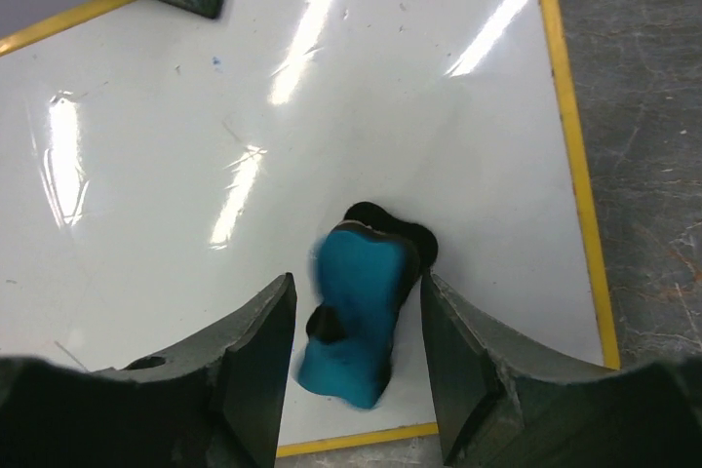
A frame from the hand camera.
Report the depth value at the blue cloth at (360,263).
0.143 meters

